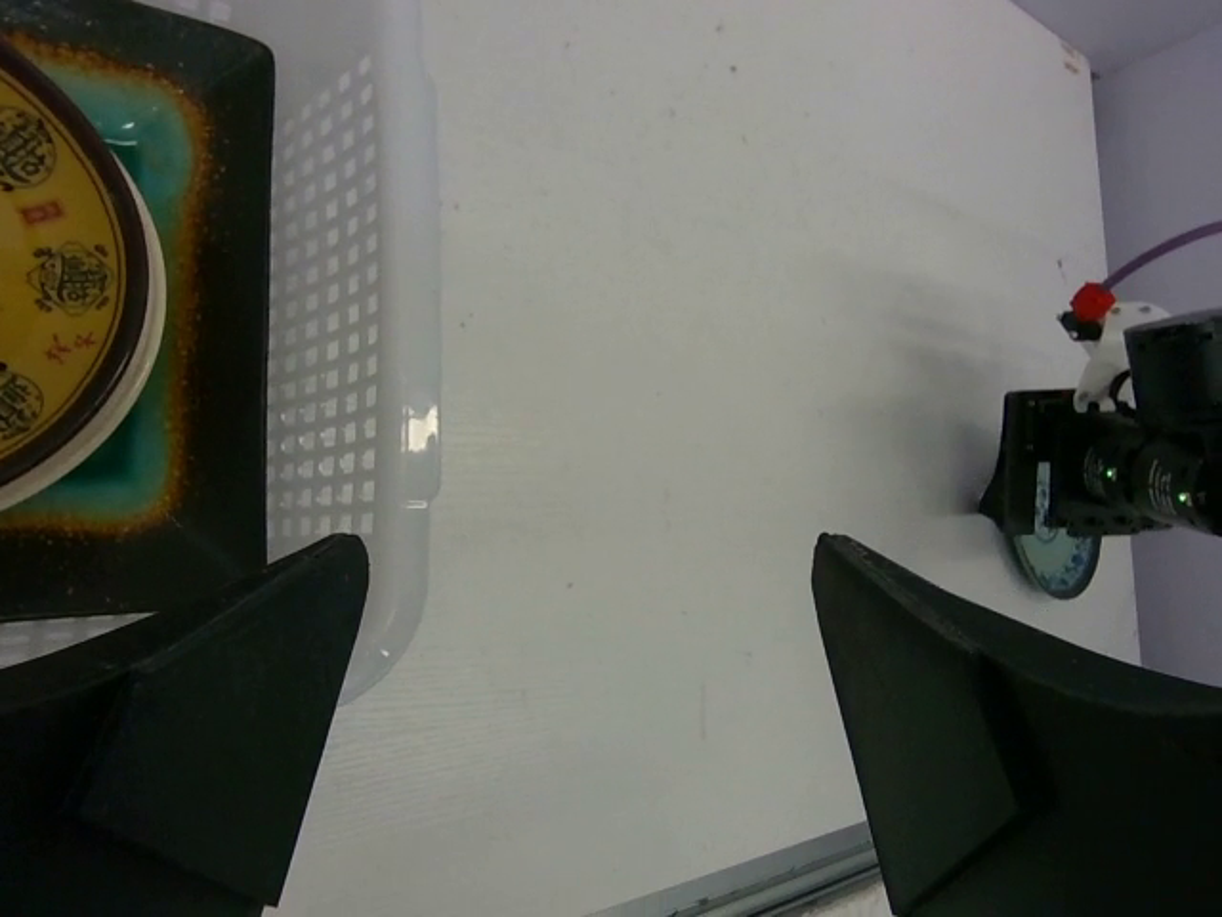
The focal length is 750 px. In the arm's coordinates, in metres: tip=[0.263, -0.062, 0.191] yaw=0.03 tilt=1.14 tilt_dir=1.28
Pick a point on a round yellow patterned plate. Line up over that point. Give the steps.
Round yellow patterned plate: pixel (58, 285)
Going straight down, the gripper lands at: (424, 562)
Error right in the image ≈ -0.099 m
Error up in the image ≈ 0.077 m
Image right, in the arm's axes = (cos(yaw), sin(yaw)) = (cos(0.03), sin(0.03)) = (1.000, 0.030)
Image up, in the arm's axes = (-sin(yaw), cos(yaw)) = (-0.030, 1.000)
Move = error right · image right + error up · image up = -0.099 · (1.000, 0.030) + 0.077 · (-0.030, 1.000) = (-0.101, 0.074) m
Target = tip + move = (0.263, -0.062) + (-0.101, 0.074) = (0.162, 0.012) m
Distance to move = √((-0.101)² + 0.074²) = 0.125 m
Lined up already (within 0.02 m)? 0.125 ≥ 0.02, so no
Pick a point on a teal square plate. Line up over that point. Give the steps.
Teal square plate: pixel (115, 476)
Going straight down, the gripper lands at: (424, 562)
Error right in the image ≈ -0.080 m
Error up in the image ≈ 0.027 m
Image right, in the arm's axes = (cos(yaw), sin(yaw)) = (cos(0.03), sin(0.03)) = (1.000, 0.030)
Image up, in the arm's axes = (-sin(yaw), cos(yaw)) = (-0.030, 1.000)
Move = error right · image right + error up · image up = -0.080 · (1.000, 0.030) + 0.027 · (-0.030, 1.000) = (-0.081, 0.025) m
Target = tip + move = (0.263, -0.062) + (-0.081, 0.025) = (0.182, -0.037) m
Distance to move = √((-0.081)² + 0.025²) = 0.085 m
Lined up already (within 0.02 m)? 0.085 ≥ 0.02, so no
